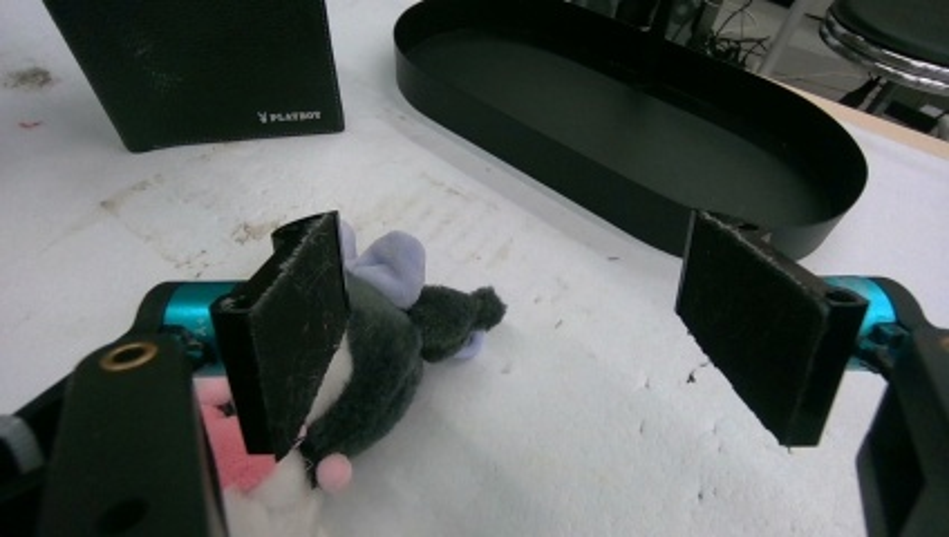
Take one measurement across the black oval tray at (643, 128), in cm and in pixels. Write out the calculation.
Actual size ~ 28.7 cm
Edges: (394, 37), (841, 215)
Size in pixels = sqrt((841 - 394)**2 + (215 - 37)**2) = 481 px
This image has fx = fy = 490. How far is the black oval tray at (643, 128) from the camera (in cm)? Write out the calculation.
Distance from the camera = focal length * actual size / size in pixels = 490 * 28.7 / 481 = 29.2 cm
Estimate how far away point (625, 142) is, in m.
0.301
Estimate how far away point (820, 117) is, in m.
0.282
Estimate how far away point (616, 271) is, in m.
0.231
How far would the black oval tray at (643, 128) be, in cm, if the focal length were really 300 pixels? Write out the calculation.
Distance from the camera = focal length * actual size / size in pixels = 300 * 28.7 / 481 = 17.9 cm
